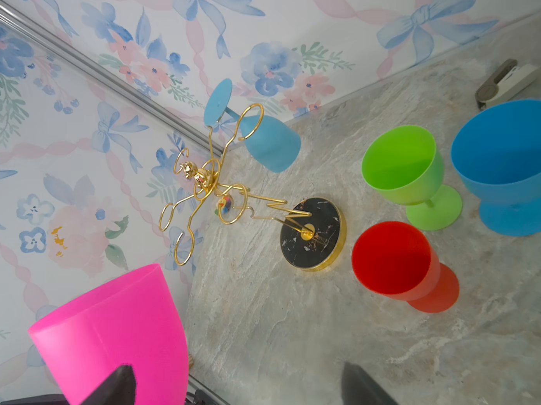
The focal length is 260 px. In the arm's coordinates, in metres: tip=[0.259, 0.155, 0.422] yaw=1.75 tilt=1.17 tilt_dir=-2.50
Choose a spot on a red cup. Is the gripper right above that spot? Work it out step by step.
Red cup: pixel (398, 268)
Where the gripper would land: (460, 380)
Gap right in the image ≈ -0.011 m
Gap up in the image ≈ 0.127 m
Image right, in the arm's axes = (cos(yaw), sin(yaw)) = (cos(1.75), sin(1.75)) = (-0.178, 0.984)
Image up, in the arm's axes = (-sin(yaw), cos(yaw)) = (-0.984, -0.178)
Move = gap right · image right + gap up · image up = -0.011 · (-0.178, 0.984) + 0.127 · (-0.984, -0.178) = (-0.123, -0.033) m
Target = tip + move = (0.259, 0.155) + (-0.123, -0.033) = (0.136, 0.122) m
Length of the move = √((-0.123)² + (-0.033)²) = 0.127 m
Lined up (within 0.02 m)? 0.127 ≥ 0.02, so no
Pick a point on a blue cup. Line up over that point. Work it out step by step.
Blue cup: pixel (510, 148)
Where the gripper would land: (460, 380)
Gap right in the image ≈ 0.135 m
Gap up in the image ≈ 0.211 m
Image right, in the arm's axes = (cos(yaw), sin(yaw)) = (cos(1.75), sin(1.75)) = (-0.178, 0.984)
Image up, in the arm's axes = (-sin(yaw), cos(yaw)) = (-0.984, -0.178)
Move = gap right · image right + gap up · image up = 0.135 · (-0.178, 0.984) + 0.211 · (-0.984, -0.178) = (-0.232, 0.095) m
Target = tip + move = (0.259, 0.155) + (-0.232, 0.095) = (0.027, 0.250) m
Length of the move = √((-0.232)² + 0.095²) = 0.251 m
Lined up already (within 0.02 m)? 0.251 ≥ 0.02, so no
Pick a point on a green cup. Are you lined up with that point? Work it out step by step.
Green cup: pixel (403, 163)
Where the gripper would land: (460, 380)
Gap right in the image ≈ 0.040 m (measured parallel to the ground, though from here the point appears left of the landing spot)
Gap up in the image ≈ 0.253 m
Image right, in the arm's axes = (cos(yaw), sin(yaw)) = (cos(1.75), sin(1.75)) = (-0.178, 0.984)
Image up, in the arm's axes = (-sin(yaw), cos(yaw)) = (-0.984, -0.178)
Move = gap right · image right + gap up · image up = 0.040 · (-0.178, 0.984) + 0.253 · (-0.984, -0.178) = (-0.256, -0.006) m
Target = tip + move = (0.259, 0.155) + (-0.256, -0.006) = (0.003, 0.149) m
Length of the move = √((-0.256)² + (-0.006)²) = 0.256 m
Lined up (within 0.02 m)? 0.256 ≥ 0.02, so no
